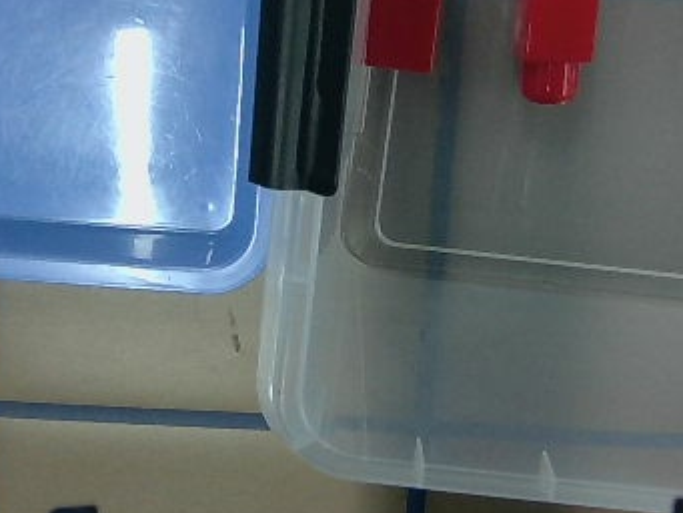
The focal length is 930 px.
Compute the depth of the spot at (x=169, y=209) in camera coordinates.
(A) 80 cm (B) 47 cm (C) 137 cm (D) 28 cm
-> (B) 47 cm
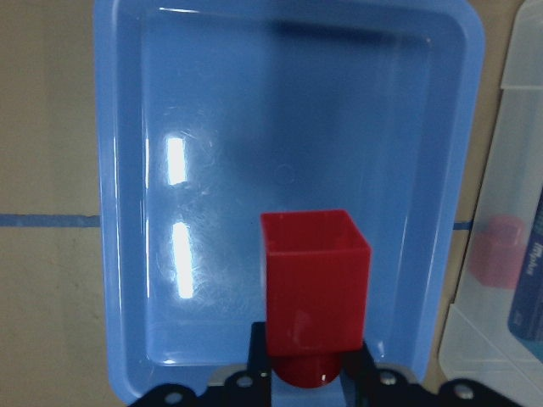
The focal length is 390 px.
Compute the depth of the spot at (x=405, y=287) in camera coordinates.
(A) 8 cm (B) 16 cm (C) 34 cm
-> (C) 34 cm
